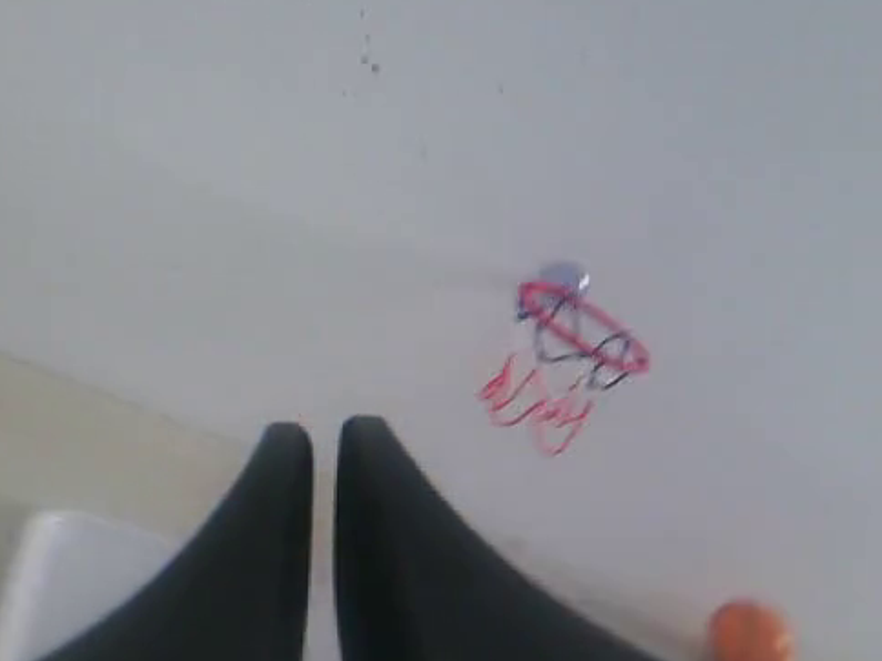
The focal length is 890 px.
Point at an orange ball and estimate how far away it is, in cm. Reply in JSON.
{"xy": [751, 643], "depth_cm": 72.8}
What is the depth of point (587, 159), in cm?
65.7
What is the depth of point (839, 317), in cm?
71.0
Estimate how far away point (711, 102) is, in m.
0.636
